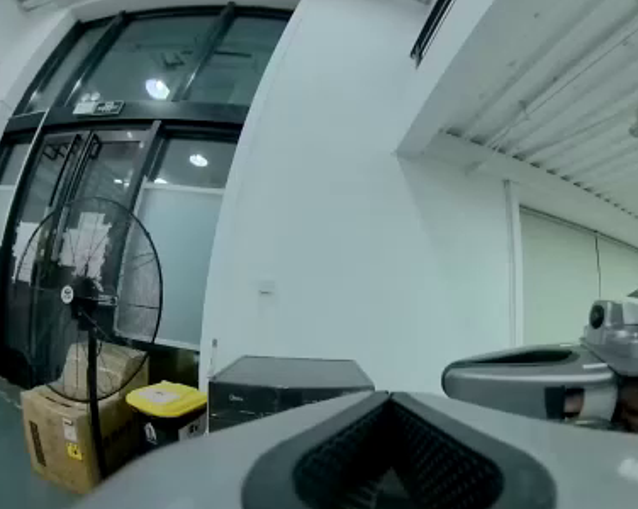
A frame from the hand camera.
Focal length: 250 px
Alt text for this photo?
Large fan and boxes by glass doors in a white room

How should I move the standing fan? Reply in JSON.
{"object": "standing fan", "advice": "Switch it off and unplug it, then hold it by the pole and keep fingers away from the blades."}

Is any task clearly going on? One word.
No

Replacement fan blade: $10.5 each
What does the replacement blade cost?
$10.5 each

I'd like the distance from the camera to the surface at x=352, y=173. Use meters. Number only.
1.78

